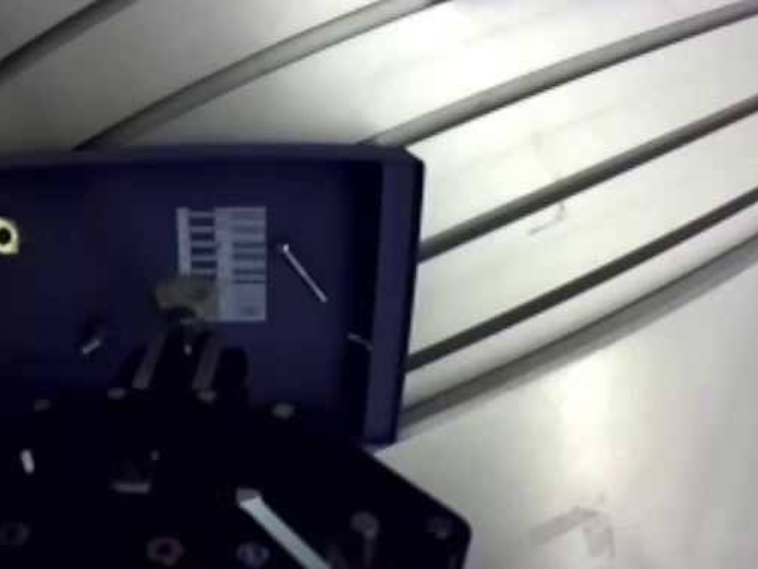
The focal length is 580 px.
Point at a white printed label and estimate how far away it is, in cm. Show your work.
Location: (221, 232)
Edge pixels: (179, 264), (265, 264)
Size in the image = 265 - 179 = 86 px
Actual size ~ 3.6 cm
Depth = focal length * actual size / size in the image = 580 * 3.6 / 86 = 24.3 cm
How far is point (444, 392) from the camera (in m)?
0.277
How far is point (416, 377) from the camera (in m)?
0.273
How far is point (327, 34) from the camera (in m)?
0.215
